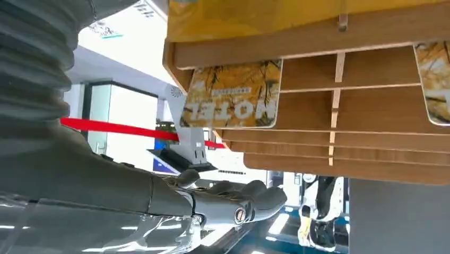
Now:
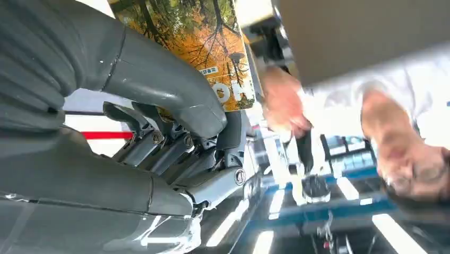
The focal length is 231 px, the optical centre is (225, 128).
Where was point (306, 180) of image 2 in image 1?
[316, 224]
